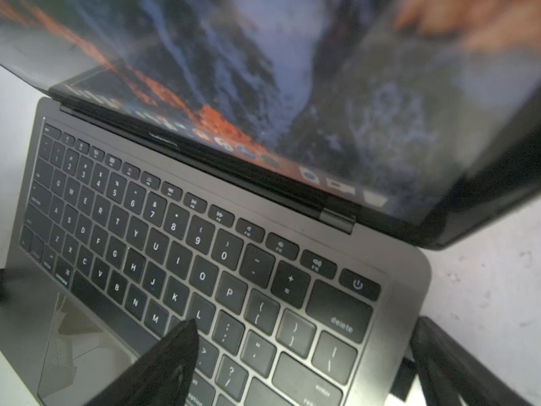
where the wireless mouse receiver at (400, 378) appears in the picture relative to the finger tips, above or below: below
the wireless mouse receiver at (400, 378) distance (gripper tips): 4.7 cm
